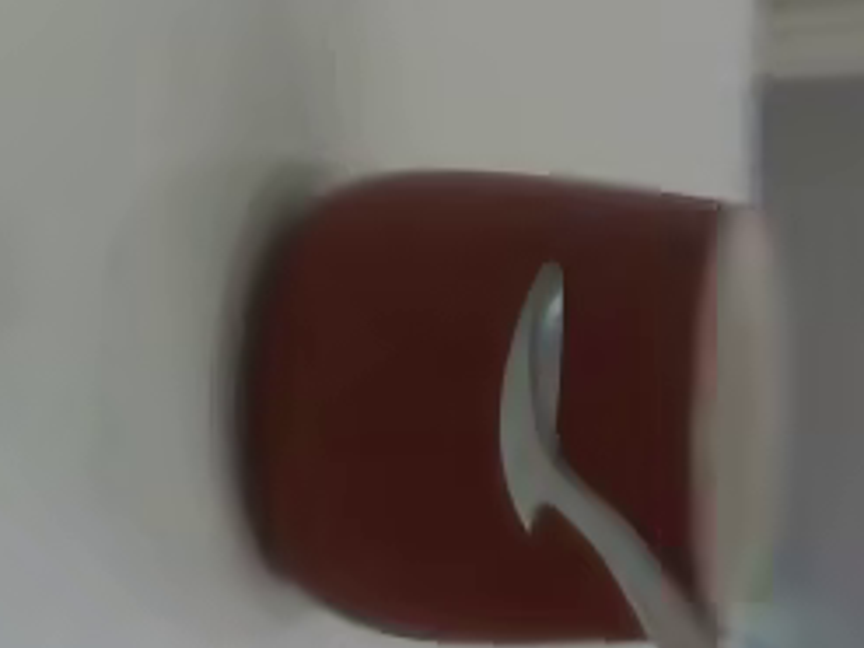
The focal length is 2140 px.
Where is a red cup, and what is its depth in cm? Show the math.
Location: (393, 288)
Endpoints: (243, 408), (778, 408)
Size in pixels = 778 − 243 = 535 px
Physical size ≈ 10.0 cm
Distance = focal length × physical size / size in pixels = 2140 × 10.0 / 535 = 40.0 cm
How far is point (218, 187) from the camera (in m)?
0.397
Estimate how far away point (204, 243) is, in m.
0.391
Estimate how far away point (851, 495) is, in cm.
145.1
